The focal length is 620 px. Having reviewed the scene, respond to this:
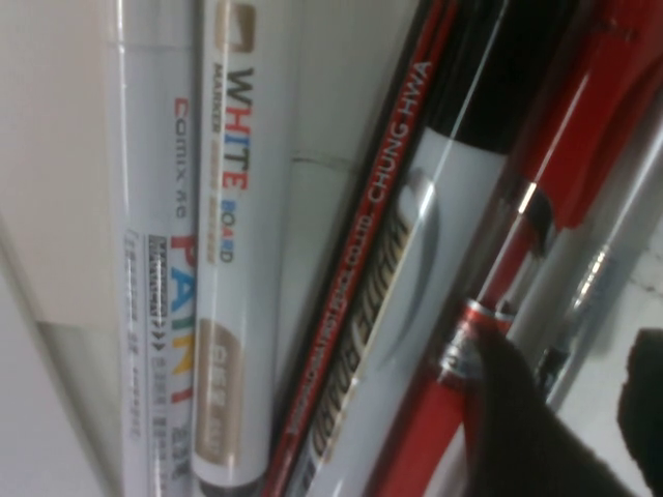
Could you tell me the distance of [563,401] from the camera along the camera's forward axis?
14.4cm

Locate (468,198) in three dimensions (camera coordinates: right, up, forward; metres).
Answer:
(0.026, 0.010, 0.113)

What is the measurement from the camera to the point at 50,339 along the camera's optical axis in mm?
143

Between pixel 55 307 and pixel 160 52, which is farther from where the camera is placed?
pixel 55 307

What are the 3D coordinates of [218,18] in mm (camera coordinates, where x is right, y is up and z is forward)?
(-17, 39, 103)

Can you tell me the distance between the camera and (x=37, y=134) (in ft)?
0.409

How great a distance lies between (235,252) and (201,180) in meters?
0.015

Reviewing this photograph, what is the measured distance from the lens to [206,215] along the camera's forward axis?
0.116 m

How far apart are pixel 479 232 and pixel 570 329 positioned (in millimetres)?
37

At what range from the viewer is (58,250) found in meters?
0.134

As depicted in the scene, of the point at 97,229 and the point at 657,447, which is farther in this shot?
the point at 97,229

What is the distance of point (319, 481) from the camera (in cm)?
13.8

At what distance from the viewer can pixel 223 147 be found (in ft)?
0.360

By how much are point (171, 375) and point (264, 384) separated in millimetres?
20

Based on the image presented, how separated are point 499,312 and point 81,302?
0.089 metres

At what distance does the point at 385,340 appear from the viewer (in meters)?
0.127

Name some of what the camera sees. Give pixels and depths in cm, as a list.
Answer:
- red pen (487, 312): 12.2 cm
